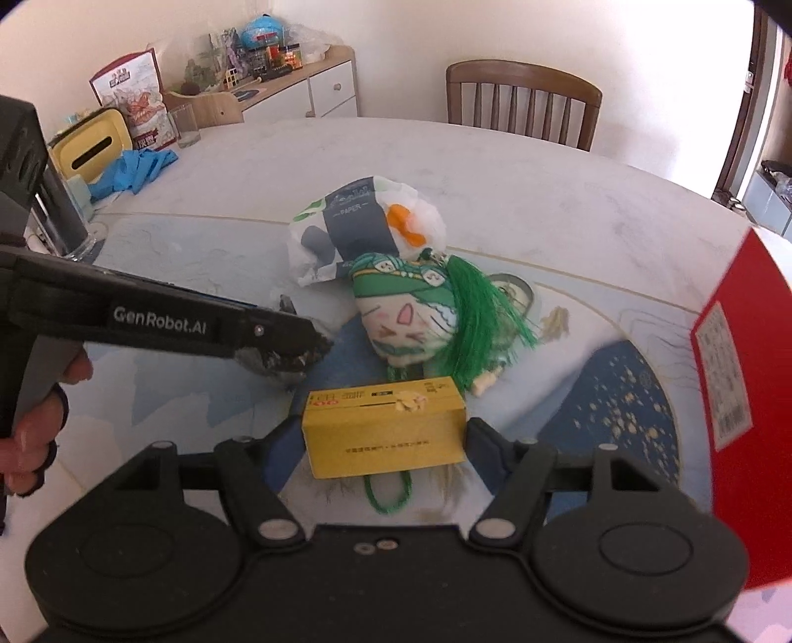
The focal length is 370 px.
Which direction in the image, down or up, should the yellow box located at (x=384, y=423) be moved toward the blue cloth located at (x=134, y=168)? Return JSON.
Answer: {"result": "up"}
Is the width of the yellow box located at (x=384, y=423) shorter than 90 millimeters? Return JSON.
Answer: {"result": true}
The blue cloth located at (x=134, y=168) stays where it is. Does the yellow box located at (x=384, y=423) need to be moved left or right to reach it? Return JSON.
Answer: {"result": "left"}
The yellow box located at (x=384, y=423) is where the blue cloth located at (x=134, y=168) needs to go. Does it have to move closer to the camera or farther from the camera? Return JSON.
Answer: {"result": "closer"}
